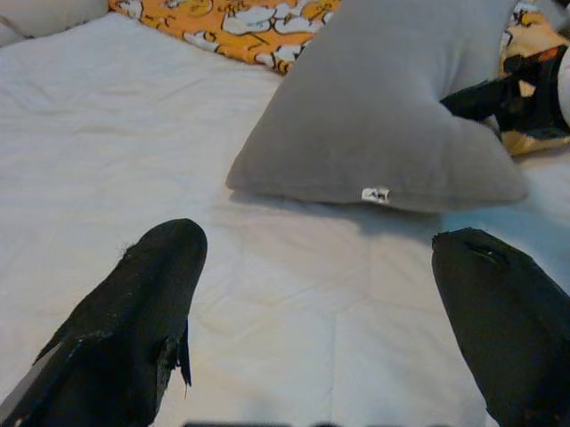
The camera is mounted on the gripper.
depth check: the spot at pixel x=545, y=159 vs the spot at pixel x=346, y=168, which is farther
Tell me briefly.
I think the spot at pixel x=545, y=159.
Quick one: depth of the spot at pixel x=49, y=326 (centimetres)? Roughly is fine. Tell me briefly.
The spot at pixel x=49, y=326 sits about 31 centimetres away.
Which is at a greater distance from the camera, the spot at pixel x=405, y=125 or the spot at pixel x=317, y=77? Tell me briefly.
Probably the spot at pixel x=317, y=77.
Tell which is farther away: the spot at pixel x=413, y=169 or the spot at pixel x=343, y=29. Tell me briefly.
The spot at pixel x=343, y=29, by depth.
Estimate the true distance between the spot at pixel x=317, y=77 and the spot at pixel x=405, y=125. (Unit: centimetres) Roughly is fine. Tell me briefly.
Close to 10 centimetres.
